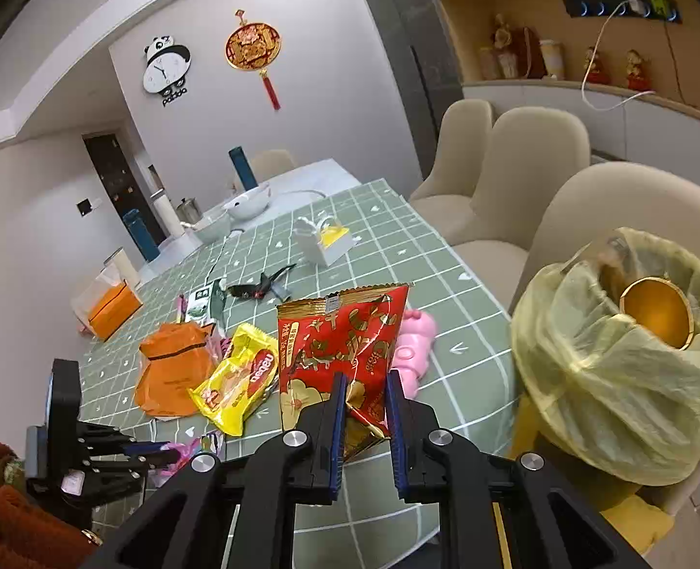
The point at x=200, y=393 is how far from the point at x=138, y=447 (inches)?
They're about 3.9 in apart.
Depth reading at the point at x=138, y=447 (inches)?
Roughly 8.5 in from the viewpoint.
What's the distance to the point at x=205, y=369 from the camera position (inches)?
11.9 in or so.
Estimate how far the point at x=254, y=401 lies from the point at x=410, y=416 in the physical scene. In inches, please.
About 9.0 in.
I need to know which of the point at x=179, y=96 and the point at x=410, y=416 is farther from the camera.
The point at x=179, y=96 is more distant.
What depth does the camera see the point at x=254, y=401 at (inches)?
About 10.7 in from the camera.
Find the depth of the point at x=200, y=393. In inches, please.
The depth is 11.4 in.
